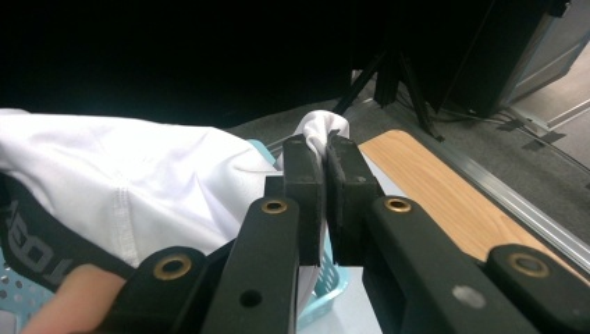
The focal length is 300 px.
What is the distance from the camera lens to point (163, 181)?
0.547ft

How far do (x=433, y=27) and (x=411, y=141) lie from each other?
2.937 ft

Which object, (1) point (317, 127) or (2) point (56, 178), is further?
(2) point (56, 178)

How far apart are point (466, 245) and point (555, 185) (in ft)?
3.898

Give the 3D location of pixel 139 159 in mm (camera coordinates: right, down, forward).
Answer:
(-87, -4, 169)

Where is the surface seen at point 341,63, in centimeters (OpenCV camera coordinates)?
(21.2, -46.7, 136.3)

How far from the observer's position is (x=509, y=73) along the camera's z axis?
1.194m

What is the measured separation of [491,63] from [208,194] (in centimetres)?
142.4

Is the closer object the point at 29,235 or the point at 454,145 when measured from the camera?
the point at 29,235

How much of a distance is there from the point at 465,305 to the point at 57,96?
3.944ft

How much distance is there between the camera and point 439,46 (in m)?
1.185

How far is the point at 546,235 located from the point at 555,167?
375 millimetres

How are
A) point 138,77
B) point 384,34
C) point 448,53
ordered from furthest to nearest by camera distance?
point 384,34
point 448,53
point 138,77

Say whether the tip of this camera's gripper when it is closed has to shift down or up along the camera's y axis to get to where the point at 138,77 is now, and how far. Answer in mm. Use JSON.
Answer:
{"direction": "up", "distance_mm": 306}

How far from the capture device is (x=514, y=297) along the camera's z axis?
55mm

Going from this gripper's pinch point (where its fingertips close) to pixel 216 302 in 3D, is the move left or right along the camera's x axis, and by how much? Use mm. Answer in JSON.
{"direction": "left", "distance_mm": 22}

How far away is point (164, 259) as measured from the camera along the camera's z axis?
62mm

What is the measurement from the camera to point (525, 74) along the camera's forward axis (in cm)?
128.6

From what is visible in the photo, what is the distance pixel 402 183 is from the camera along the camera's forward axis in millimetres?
445

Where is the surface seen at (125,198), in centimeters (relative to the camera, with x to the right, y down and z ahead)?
(-8.9, 1.7, 15.9)

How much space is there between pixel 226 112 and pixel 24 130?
1.128 metres

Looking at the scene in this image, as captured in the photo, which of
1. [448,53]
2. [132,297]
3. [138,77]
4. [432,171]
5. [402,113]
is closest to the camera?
[132,297]

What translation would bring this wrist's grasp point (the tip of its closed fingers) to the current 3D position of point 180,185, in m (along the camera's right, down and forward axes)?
(-0.072, 0.004, 0.056)

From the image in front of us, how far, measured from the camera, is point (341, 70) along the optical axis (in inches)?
54.66

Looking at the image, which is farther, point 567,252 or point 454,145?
point 454,145

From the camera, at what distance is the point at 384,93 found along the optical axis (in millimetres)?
1511

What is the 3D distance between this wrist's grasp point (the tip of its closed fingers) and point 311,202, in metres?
0.030
